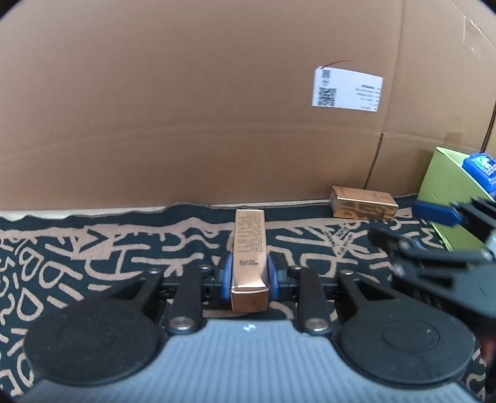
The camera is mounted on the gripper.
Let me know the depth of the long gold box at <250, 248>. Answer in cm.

13.6 centimetres

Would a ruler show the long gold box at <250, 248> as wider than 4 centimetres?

no

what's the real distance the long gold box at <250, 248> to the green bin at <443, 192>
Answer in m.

0.262 metres

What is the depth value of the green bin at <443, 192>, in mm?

215 millimetres

